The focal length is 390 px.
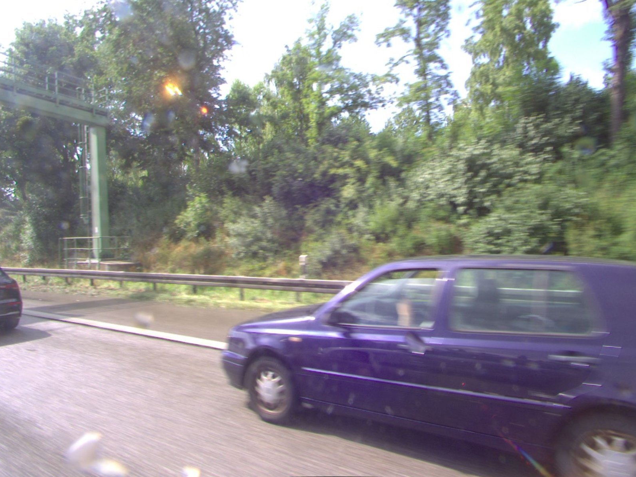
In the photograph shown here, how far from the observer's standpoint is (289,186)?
16278mm

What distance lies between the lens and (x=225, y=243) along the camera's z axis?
1699 cm

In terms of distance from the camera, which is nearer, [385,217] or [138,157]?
[385,217]

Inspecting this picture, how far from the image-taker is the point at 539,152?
12.7 m

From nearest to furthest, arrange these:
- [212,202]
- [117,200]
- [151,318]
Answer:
[151,318] → [212,202] → [117,200]

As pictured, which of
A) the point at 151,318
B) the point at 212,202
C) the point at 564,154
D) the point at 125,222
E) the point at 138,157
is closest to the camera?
the point at 151,318

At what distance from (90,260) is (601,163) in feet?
66.9

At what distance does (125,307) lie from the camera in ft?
34.0

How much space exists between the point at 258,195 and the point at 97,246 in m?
8.22

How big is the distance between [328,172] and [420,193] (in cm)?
501

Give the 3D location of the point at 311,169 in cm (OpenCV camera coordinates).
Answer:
(-25, -285, 1693)

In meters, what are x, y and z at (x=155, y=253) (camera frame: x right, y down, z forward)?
(-7.49, 0.68, 18.27)

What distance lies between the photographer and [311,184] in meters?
16.4

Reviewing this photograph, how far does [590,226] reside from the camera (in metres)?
9.74

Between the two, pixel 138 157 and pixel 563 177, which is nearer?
pixel 563 177

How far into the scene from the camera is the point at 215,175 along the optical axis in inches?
847

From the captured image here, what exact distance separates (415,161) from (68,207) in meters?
23.5

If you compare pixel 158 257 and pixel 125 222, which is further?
pixel 125 222

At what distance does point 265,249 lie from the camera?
15.0 metres

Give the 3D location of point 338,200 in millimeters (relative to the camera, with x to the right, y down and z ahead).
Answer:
(812, -1450, 15509)

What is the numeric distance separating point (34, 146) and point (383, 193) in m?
23.7

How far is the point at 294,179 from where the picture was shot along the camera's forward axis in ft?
54.0

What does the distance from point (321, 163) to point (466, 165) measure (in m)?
7.46
